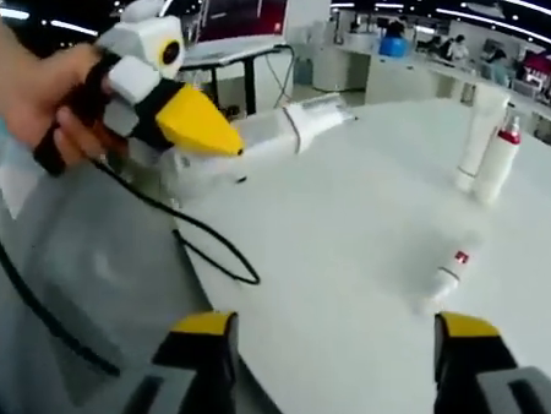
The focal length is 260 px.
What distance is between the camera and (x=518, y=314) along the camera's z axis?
16.5 cm

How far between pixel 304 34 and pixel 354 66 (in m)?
1.247

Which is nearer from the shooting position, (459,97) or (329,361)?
(329,361)

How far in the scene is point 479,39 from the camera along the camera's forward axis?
315.9 cm

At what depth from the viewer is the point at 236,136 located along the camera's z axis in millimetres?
130

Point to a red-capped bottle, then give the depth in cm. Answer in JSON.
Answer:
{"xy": [495, 157], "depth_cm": 26.8}

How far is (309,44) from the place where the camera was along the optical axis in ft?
12.132

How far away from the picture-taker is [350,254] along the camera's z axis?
0.886 ft

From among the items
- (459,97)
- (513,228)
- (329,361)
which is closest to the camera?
(329,361)

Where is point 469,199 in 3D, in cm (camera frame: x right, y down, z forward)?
(30.9, -1.2, 32.8)

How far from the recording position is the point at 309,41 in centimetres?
364.1

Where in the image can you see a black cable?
(212, 259)

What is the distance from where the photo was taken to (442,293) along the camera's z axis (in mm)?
189

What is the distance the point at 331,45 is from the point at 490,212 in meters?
3.802

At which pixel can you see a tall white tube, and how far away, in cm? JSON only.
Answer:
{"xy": [472, 146], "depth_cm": 30.6}

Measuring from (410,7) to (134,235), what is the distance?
21.062 feet

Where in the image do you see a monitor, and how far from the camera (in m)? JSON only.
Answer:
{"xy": [249, 6], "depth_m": 0.572}

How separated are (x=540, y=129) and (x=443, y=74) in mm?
1348

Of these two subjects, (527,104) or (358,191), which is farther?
(527,104)

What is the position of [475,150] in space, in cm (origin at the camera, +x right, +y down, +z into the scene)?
(30.4, -9.0, 30.2)

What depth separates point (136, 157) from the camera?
16.7cm
